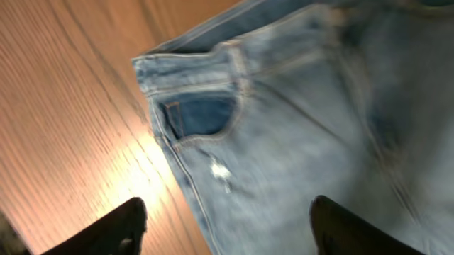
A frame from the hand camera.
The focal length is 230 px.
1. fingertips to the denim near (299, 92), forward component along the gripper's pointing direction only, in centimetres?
16.6 centimetres forward.
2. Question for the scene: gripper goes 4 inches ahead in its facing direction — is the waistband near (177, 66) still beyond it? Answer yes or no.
yes
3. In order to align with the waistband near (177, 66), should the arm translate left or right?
Left for the waistband near (177, 66).
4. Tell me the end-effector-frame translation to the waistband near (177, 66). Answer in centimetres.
Move the gripper 5.3 centimetres to the left, 2.4 centimetres up and 17.4 centimetres forward.
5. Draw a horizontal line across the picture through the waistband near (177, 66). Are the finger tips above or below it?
In the picture, the finger tips are below the waistband near (177, 66).
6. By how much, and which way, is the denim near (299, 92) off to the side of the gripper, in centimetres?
That's 7.5 centimetres to the right.
